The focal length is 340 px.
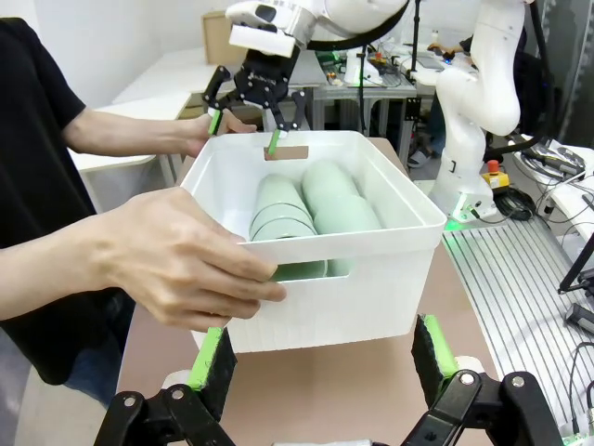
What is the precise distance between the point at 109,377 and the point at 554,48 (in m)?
3.85

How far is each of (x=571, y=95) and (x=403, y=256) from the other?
328.3 cm

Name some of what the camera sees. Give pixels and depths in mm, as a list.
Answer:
- basket (372,278): 294 mm

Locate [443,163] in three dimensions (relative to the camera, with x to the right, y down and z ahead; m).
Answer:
(0.401, -0.180, 0.863)

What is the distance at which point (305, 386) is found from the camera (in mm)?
449

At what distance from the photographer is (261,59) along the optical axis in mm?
426

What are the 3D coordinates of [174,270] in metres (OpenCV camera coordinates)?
(-0.079, 0.026, 0.203)

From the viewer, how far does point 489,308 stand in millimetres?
682

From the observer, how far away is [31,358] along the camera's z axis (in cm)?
42.6

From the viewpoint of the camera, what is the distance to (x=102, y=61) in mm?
1795

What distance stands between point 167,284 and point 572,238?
3.775 ft

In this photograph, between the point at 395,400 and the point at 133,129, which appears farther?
the point at 133,129

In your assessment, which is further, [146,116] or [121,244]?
[146,116]

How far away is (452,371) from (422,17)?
3149 mm

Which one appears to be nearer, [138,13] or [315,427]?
[315,427]

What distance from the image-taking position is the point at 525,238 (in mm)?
839

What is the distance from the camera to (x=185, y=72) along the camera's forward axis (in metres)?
2.08

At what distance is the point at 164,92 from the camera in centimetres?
179.0
